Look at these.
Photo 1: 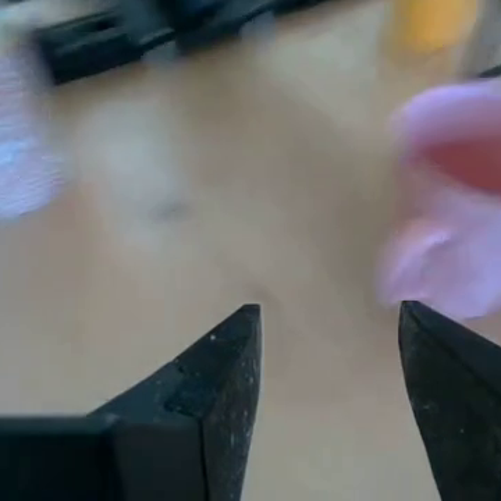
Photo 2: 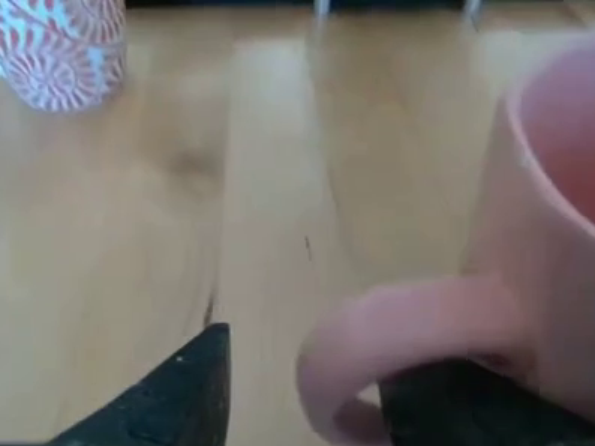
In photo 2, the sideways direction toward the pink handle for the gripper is right.
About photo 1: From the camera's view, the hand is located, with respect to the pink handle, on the left.
